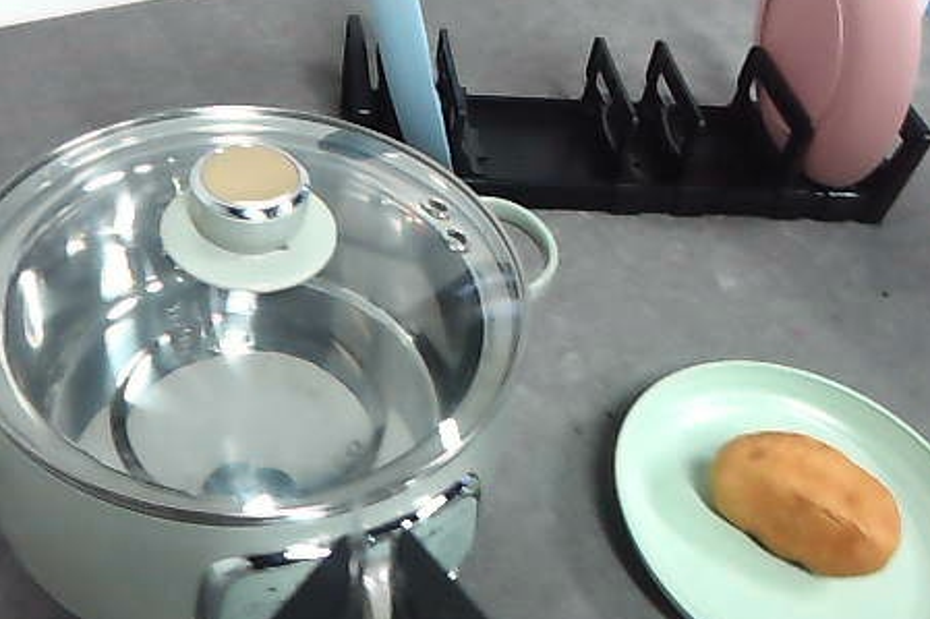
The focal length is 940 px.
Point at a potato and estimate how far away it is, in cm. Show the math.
Location: (788, 489)
Edges: (779, 555), (833, 448)
Size in the image = sqrt((833 - 779)**2 + (555 - 448)**2) = 120 px
Physical size ~ 6.3 cm
Depth = focal length * physical size / size in the image = 940 * 6.3 / 120 = 49.4 cm
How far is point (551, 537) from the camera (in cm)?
50.1
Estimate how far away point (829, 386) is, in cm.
56.7
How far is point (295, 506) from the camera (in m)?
0.330
